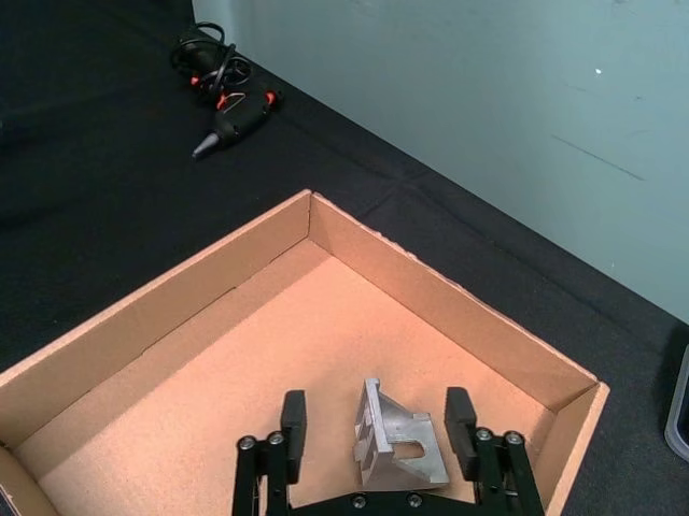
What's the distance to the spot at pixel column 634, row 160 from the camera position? 50.3 cm
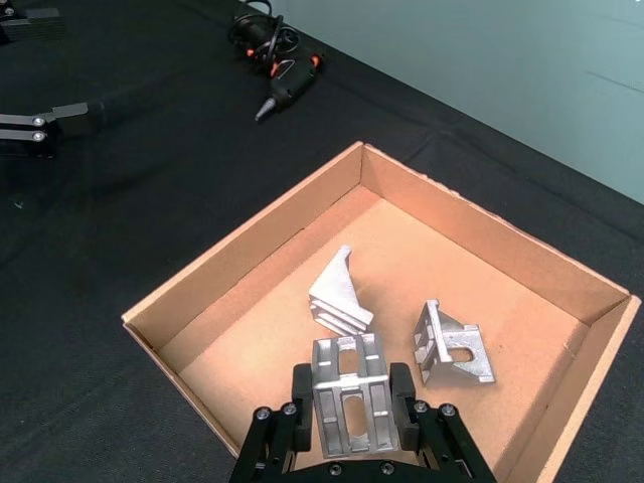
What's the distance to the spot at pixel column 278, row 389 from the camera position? 22.4 cm
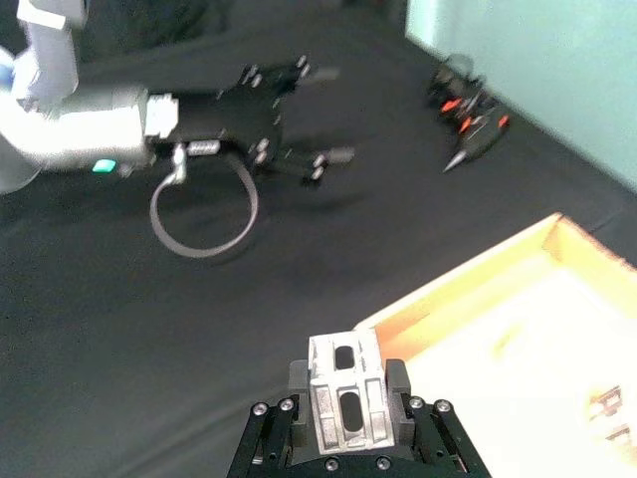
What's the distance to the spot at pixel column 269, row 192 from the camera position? 40.8 cm
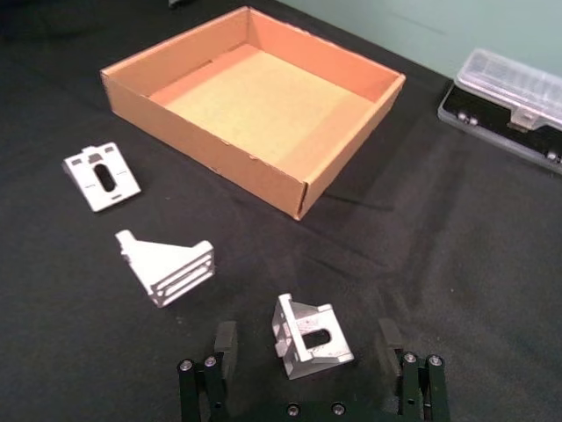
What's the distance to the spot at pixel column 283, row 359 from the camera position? 19.9 cm
